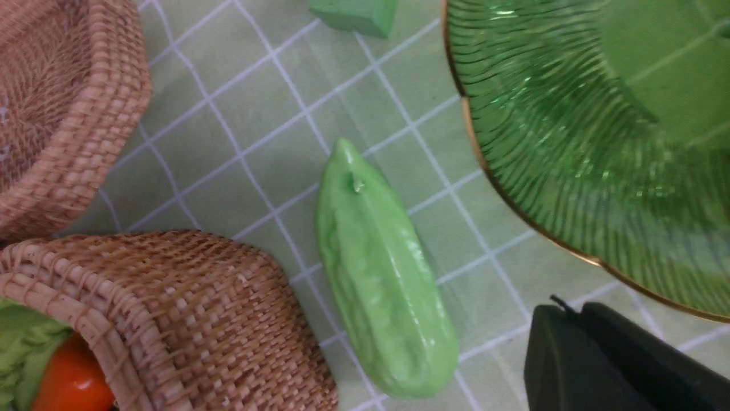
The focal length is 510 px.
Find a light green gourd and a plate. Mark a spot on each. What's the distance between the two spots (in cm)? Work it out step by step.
Light green gourd: at (396, 321), depth ≈ 24.7 cm
Plate: at (591, 77), depth ≈ 24.7 cm
Offset across the image ≈ 14.9 cm
Depth offset = 24.7 − 24.7 = 0.0 cm
Straight-line distance = √(offset across the image² + depth offset²) = √(14.9² + 0.0²) = 14.9 cm
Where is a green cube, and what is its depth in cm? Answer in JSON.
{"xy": [363, 16], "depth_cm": 24.6}
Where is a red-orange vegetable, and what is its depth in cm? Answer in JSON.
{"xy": [74, 390], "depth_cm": 26.9}
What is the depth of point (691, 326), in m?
0.245
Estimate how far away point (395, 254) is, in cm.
24.6
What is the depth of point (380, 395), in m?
0.280
